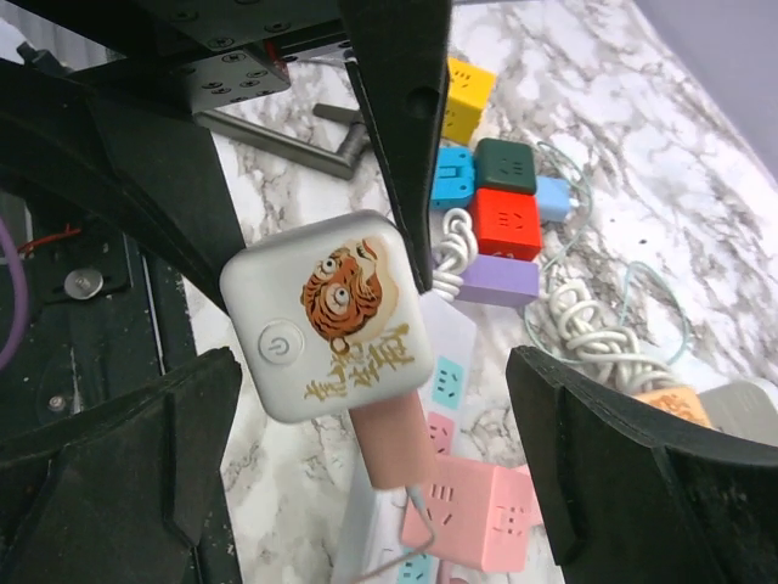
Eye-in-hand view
Can you tell me the distance from the gripper's fingers to the pink cube socket near (488, 522)? 17.6 cm
Where along the depth axis is the pink plug near (392, 444), counting from the camera? 16.9 cm
